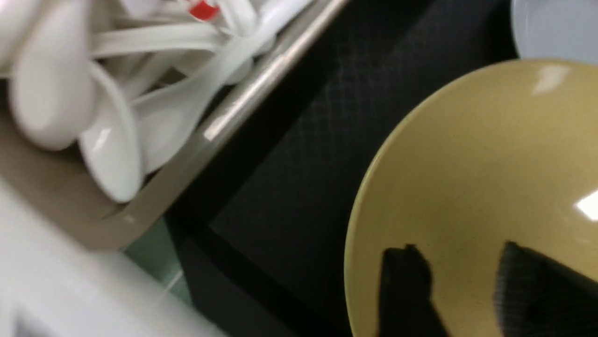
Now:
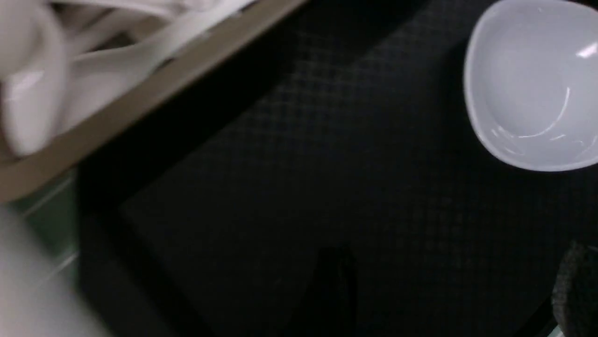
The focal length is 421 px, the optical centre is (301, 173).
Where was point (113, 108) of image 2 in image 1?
[192, 140]
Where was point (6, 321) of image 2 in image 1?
out of view
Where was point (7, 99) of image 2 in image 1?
[88, 150]
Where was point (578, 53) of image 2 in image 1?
out of view
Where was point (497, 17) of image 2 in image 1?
out of view
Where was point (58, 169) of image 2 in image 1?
[155, 207]
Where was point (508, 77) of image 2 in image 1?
[557, 22]
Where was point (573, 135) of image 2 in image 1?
out of view
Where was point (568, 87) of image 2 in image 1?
out of view
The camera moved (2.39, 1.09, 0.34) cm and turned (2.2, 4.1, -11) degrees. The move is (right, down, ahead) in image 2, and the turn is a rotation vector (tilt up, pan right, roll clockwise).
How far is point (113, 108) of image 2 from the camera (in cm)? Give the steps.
In image 1: (192, 140)
Lens distortion: small
Without the rotation = (192, 140) rotated by (-2.2, -4.1, 11) degrees = (167, 132)
Disparity in x = 167 - 113 = 54 px
Pixels from centre = 167 - 301 = -134 px
Depth = (focal length * move right - pixels from centre * move ahead) / disparity = (421 * 2.39 - (-134) * 0.34) / 54 = (1006.19 - (-45.56)) / 54 = 1051.75 / 54 = 19.5 cm
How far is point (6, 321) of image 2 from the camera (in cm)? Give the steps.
In image 1: out of view, so can't triangulate
Depth by eye: about 25.9 cm
